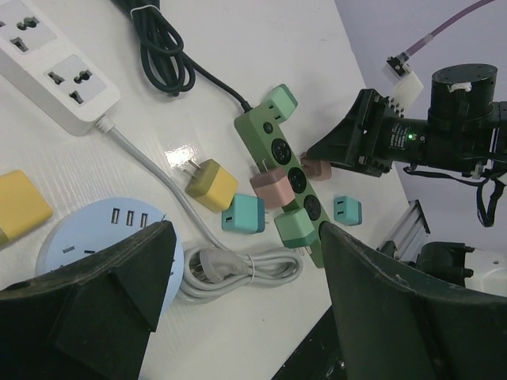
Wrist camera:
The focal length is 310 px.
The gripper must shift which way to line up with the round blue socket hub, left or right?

left

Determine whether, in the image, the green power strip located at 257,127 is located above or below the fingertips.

In the image, the green power strip located at 257,127 is above the fingertips.

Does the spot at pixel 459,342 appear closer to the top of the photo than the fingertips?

No.

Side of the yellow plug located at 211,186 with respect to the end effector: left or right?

Going by the photo, left.

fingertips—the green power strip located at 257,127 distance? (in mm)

258 millimeters from the fingertips.

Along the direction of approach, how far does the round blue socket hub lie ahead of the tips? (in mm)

That'd be 51 millimeters.

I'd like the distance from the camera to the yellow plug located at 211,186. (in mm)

Approximately 322 millimeters.

